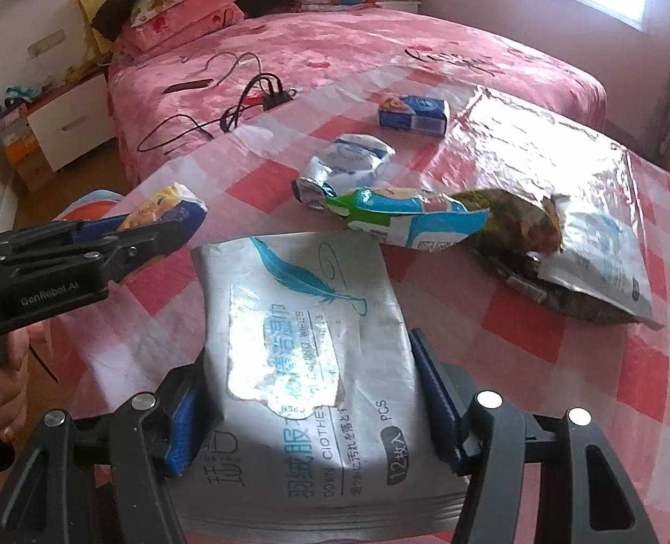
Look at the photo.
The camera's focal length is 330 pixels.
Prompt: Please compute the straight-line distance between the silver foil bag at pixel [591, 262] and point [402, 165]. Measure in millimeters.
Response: ~180 millimeters

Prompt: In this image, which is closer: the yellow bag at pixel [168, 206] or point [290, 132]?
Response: the yellow bag at pixel [168, 206]

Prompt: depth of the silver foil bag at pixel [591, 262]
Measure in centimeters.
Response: ~15.7 centimeters

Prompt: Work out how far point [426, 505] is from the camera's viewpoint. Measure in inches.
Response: ~2.9 inches

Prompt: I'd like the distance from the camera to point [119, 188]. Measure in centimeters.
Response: ~122.1 centimeters

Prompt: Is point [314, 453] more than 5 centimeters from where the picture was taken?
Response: yes

